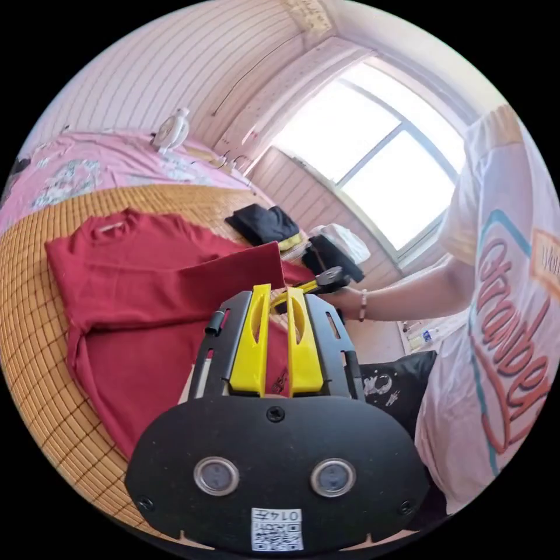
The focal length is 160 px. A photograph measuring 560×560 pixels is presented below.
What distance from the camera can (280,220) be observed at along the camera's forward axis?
0.751 metres

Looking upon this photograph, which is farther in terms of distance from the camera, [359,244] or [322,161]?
[322,161]

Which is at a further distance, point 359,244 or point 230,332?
point 359,244

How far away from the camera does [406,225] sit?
1.395 metres

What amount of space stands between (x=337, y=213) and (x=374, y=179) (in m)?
0.571

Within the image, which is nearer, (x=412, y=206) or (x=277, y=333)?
(x=277, y=333)

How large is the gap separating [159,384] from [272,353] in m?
0.247

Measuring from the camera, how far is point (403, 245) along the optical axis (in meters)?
1.488

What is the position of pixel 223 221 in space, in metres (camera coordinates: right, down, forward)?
(-0.230, -0.253, 0.595)

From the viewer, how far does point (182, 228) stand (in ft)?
1.328

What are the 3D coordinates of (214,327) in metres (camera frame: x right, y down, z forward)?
(-0.036, 0.022, 0.082)

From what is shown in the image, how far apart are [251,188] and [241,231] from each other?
26.78 inches

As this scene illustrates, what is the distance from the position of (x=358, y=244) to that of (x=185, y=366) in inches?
34.97

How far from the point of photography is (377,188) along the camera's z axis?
135.3 cm

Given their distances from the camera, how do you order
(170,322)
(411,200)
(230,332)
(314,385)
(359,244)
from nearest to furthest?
1. (314,385)
2. (230,332)
3. (170,322)
4. (359,244)
5. (411,200)

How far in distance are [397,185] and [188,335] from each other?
202.0 cm

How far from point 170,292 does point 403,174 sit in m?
2.068

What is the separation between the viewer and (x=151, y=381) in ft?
0.593

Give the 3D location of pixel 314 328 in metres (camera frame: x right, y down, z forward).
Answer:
(0.017, 0.023, 0.088)

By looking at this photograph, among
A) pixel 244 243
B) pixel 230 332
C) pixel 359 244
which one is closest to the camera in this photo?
pixel 230 332

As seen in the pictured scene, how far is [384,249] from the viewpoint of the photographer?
1491 millimetres

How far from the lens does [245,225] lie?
1.960 feet

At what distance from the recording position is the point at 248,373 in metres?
0.065
